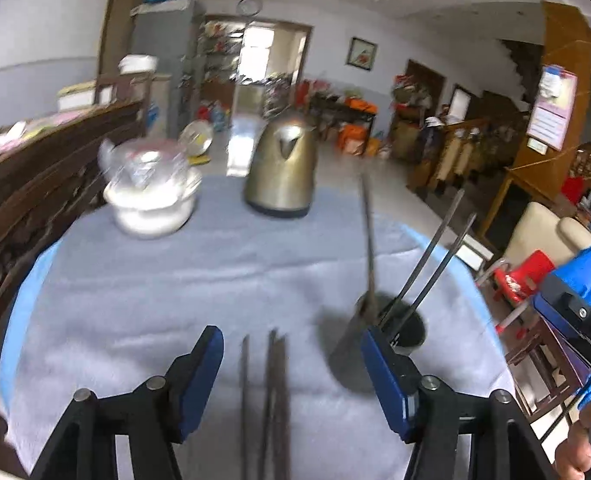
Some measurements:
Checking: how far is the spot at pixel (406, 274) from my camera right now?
It's about 49.4 cm away.
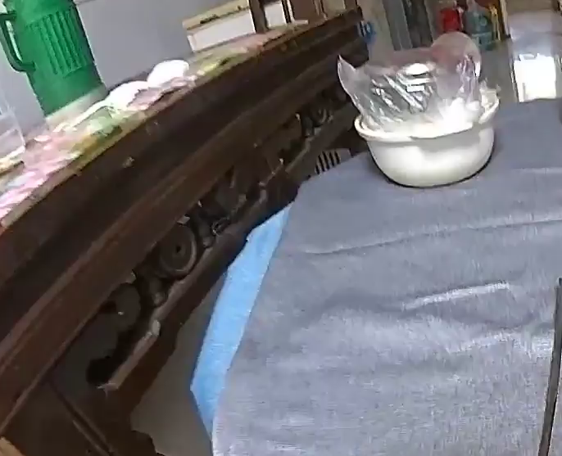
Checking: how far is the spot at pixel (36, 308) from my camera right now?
It's about 38.3 cm away.
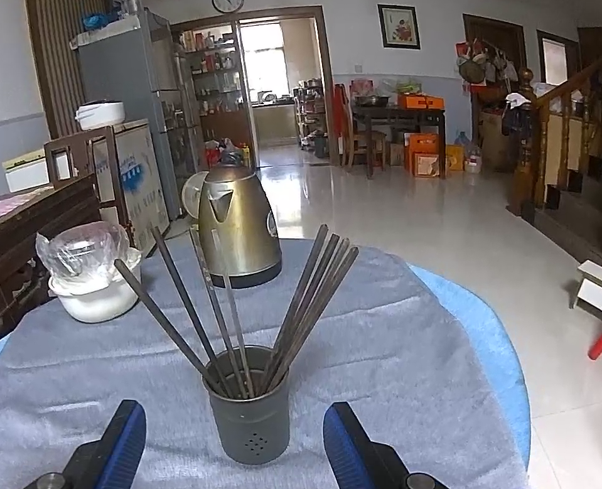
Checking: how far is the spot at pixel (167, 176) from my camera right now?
It's about 291.0 cm away.
